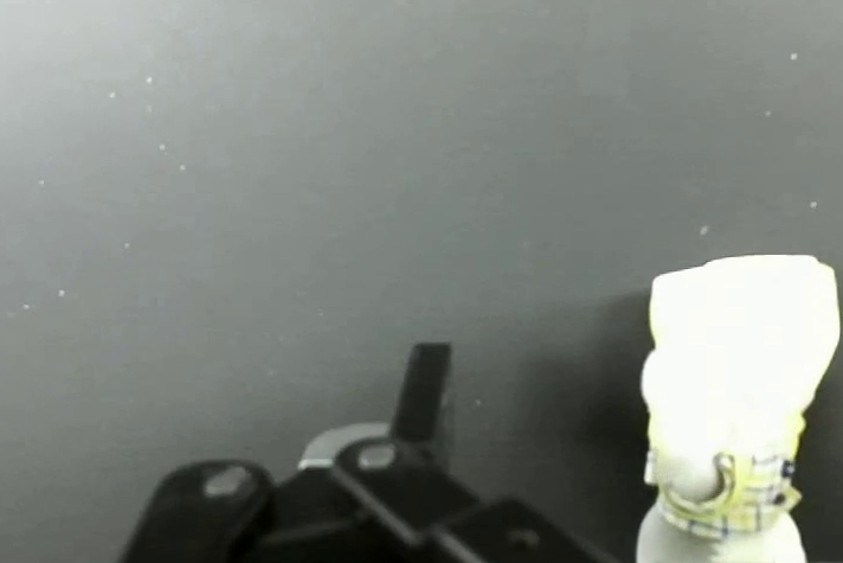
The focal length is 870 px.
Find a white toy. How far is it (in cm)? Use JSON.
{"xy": [742, 363], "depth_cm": 17.4}
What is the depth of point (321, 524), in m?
0.11
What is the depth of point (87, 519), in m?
0.20
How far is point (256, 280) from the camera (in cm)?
19.5
